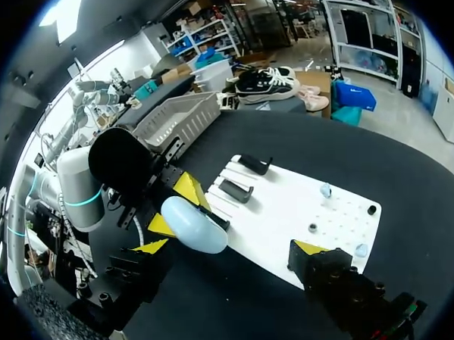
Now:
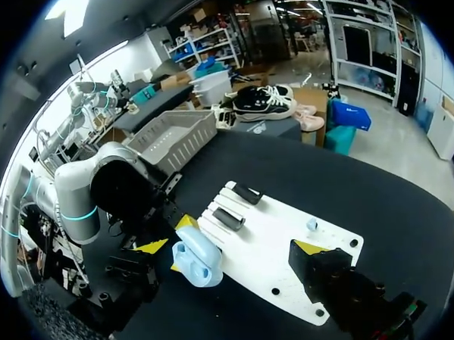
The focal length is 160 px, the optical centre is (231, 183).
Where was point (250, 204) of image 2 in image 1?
[258, 175]
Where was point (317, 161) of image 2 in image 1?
[325, 131]
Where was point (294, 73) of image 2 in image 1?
[296, 59]
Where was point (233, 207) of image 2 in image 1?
[240, 180]
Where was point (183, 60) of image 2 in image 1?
[183, 54]
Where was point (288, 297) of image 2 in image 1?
hidden
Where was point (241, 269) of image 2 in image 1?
[250, 244]
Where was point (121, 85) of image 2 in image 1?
[122, 82]
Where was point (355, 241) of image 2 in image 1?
[373, 208]
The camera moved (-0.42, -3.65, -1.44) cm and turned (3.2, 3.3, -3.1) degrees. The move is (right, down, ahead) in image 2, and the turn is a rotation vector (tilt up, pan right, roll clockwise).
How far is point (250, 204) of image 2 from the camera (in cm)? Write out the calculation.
Match in image 1: (258, 175)
Lens distortion: small
Without the rotation = (258, 175) rotated by (-3.2, -3.3, 3.1) degrees = (249, 185)
Disparity in y = 185 - 204 = -19 px
Pixels from centre = 185 - 183 = 2 px
Depth = (focal length * move down - pixels from centre * move ahead) / disparity = (160 * (-3.65) - 2 * (-1.44)) / (-19) = (-584 - (-2.88)) / (-19) = -581.12 / (-19) = 30.6 cm
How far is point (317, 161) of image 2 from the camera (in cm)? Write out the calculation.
Match in image 1: (325, 131)
Lens distortion: too large to triangulate
Estimated depth: about 32.1 cm
